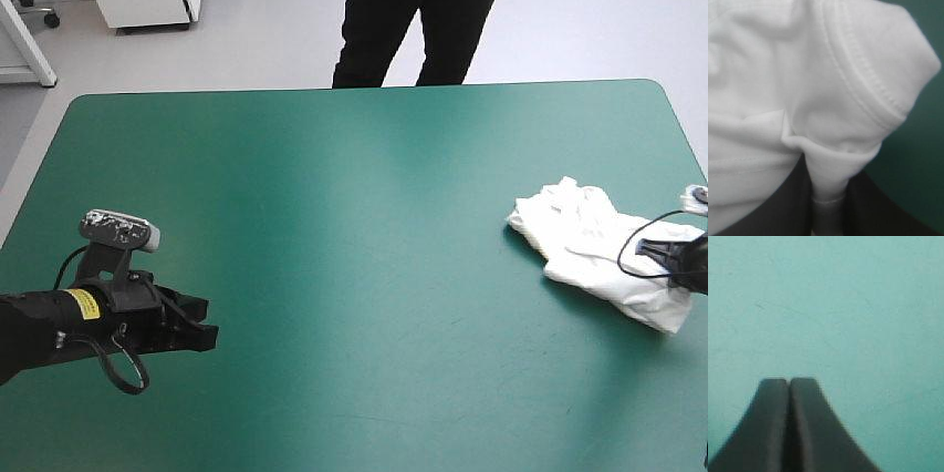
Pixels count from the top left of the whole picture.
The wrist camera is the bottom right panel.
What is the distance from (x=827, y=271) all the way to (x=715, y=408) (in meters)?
0.130

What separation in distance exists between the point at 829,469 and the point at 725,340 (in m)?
0.282

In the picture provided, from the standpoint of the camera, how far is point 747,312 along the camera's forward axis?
0.360 meters

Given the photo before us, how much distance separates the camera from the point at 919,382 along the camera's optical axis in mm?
396

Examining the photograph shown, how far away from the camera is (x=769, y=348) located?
1.190ft

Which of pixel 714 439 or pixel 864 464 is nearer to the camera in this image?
pixel 864 464

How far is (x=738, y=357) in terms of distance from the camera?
1.165 ft

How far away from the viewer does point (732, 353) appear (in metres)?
0.354

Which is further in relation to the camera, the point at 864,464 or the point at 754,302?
the point at 754,302

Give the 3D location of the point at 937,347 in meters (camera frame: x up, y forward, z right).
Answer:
(0.006, 0.404, 0.086)

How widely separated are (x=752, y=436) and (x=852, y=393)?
0.290m

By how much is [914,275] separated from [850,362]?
9.1 cm

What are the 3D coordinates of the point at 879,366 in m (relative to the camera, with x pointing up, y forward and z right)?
(-0.009, 0.387, 0.039)

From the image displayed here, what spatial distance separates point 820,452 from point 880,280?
32.1 centimetres

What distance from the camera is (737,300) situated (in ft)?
1.177

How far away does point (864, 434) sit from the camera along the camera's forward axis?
0.378 metres

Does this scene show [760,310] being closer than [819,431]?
No

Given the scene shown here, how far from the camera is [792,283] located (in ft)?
1.224

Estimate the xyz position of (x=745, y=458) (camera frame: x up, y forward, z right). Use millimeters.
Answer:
(-17, 84, -13)

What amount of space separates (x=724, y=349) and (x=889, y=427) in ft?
0.434

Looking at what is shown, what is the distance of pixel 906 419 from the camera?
389mm
